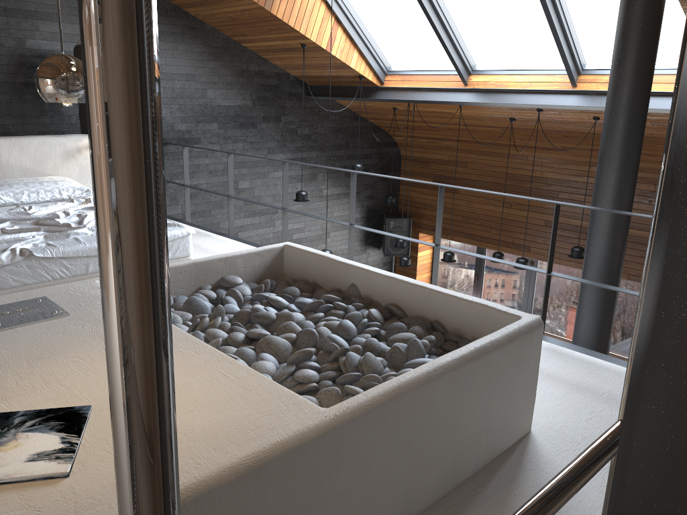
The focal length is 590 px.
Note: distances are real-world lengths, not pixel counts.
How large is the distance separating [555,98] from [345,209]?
4.32 metres

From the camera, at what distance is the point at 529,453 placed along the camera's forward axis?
268cm

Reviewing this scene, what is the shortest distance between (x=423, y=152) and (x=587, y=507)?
8.29m

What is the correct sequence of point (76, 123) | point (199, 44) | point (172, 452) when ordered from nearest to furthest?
point (172, 452), point (76, 123), point (199, 44)

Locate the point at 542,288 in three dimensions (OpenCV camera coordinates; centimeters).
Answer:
(319, 52, 955)

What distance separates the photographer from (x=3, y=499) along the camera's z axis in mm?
1414

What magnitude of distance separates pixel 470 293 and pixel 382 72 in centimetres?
450

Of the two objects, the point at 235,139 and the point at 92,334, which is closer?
the point at 92,334

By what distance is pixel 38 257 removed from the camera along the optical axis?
3381mm

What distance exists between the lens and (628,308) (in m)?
8.64

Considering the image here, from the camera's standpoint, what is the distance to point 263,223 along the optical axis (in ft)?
28.5

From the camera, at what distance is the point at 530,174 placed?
29.1ft

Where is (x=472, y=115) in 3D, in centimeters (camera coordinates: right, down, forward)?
(170, -186, 783)

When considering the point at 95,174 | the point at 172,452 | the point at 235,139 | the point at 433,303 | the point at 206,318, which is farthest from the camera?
the point at 235,139

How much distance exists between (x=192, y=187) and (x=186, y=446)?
5.72 m

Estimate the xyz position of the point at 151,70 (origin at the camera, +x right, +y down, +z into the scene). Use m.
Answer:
(-0.06, -0.06, 0.18)

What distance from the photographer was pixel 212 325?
2.85 metres

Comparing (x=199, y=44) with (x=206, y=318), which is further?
(x=199, y=44)

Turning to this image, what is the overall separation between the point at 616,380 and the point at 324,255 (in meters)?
1.85

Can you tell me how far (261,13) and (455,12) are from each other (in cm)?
210

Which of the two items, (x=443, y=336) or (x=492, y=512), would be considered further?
(x=443, y=336)

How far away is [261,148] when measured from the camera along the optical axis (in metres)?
8.38

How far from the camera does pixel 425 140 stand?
9804mm
